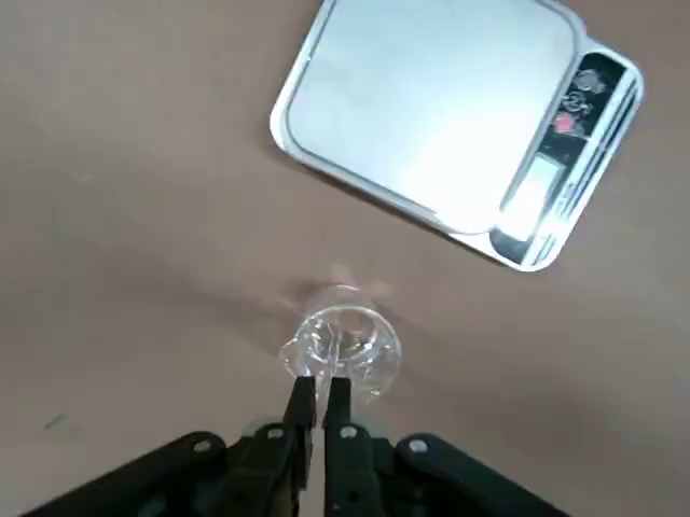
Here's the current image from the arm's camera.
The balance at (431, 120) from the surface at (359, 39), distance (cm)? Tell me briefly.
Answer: Roughly 6.1 cm.
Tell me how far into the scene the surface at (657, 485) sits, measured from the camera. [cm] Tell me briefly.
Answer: 32.4 cm.
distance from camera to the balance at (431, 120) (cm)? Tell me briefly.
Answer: Looks like 24.4 cm.
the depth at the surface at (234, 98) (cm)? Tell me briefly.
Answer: About 27.0 cm.
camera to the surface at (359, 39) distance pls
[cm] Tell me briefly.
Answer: It's 23.6 cm away.
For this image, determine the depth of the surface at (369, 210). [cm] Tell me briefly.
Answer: 28.4 cm or so.
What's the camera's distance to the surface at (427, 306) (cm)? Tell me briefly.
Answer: Depth: 29.5 cm.
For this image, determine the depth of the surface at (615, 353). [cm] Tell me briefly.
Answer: 30.7 cm.
